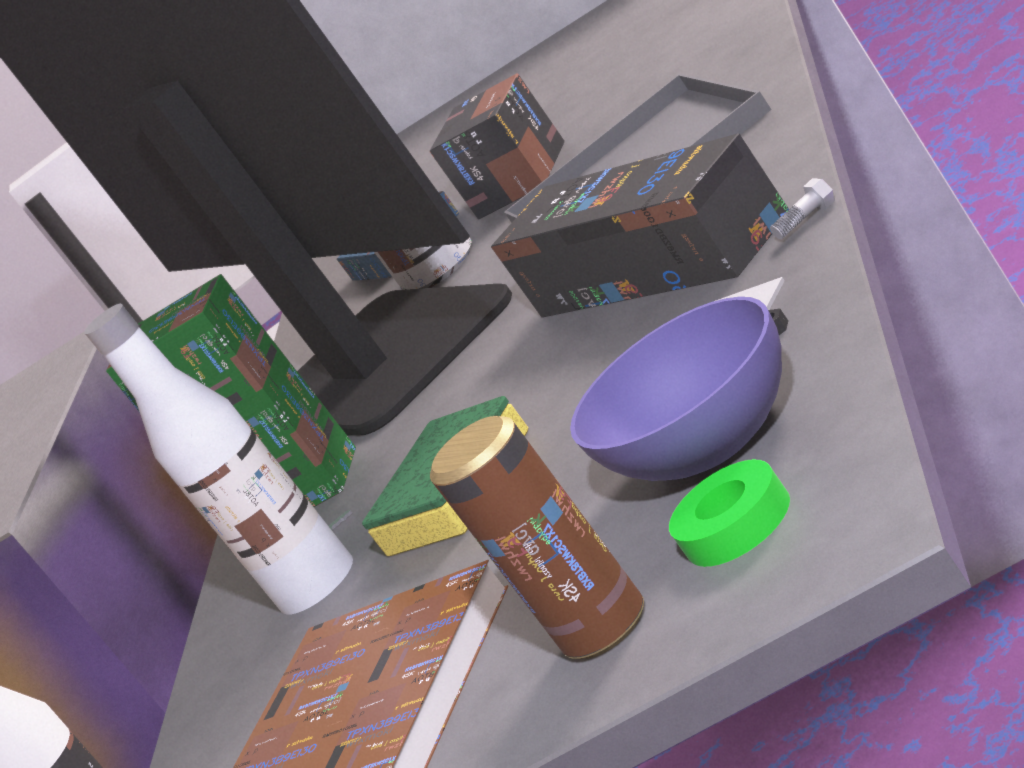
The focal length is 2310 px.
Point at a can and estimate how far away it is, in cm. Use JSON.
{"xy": [537, 537], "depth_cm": 120.0}
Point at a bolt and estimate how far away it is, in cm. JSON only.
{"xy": [804, 207], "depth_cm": 153.8}
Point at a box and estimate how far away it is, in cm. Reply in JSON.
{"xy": [642, 228], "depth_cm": 156.2}
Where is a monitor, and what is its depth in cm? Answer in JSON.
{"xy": [256, 173], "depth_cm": 173.1}
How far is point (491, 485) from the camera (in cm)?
118.7
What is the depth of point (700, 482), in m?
1.328
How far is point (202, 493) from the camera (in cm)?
148.7
